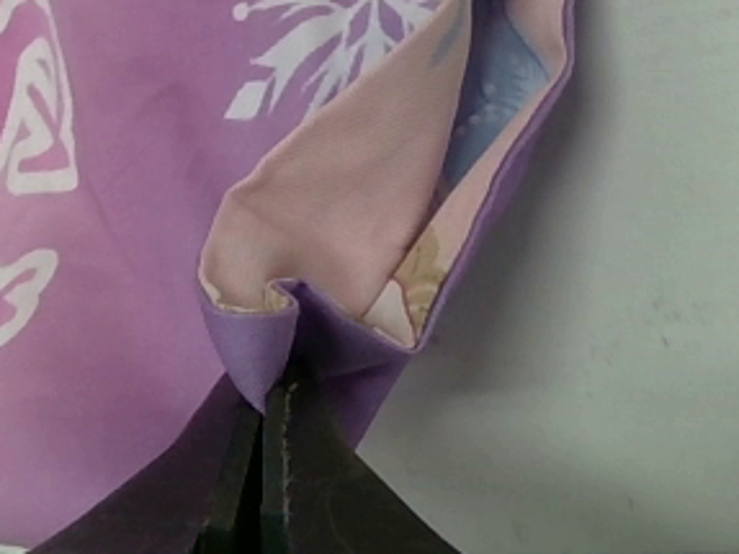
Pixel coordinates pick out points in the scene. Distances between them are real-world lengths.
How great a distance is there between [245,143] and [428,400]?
0.06 metres

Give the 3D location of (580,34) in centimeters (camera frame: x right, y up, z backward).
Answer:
(3.4, 3.9, -16.4)

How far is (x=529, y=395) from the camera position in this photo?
17.4 centimetres

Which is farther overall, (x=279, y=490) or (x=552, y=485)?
(x=552, y=485)

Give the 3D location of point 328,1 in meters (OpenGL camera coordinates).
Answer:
(-0.008, 0.051, -0.187)

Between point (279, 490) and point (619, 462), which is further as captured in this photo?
point (619, 462)

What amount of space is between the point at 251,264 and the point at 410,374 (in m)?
0.05

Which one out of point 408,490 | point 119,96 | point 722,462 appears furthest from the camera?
point 119,96

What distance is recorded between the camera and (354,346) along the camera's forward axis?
14.2 centimetres

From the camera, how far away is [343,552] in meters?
0.08

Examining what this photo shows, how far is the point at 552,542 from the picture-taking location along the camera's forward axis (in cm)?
17.4

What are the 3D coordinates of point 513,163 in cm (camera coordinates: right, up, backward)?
(2.2, 1.8, -16.1)

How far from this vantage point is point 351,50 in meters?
0.18

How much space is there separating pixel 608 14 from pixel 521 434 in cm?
7.0

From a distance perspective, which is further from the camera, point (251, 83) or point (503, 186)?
point (251, 83)

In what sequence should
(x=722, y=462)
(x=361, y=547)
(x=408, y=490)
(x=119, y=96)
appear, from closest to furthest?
(x=361, y=547), (x=722, y=462), (x=408, y=490), (x=119, y=96)

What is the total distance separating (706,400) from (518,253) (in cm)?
3.8

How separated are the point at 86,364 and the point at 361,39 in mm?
90

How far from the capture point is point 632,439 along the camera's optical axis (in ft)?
0.54

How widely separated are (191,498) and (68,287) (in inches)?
5.51

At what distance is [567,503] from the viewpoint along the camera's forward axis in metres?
0.17

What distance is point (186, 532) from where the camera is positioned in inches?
3.32

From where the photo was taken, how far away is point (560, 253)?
6.67 inches
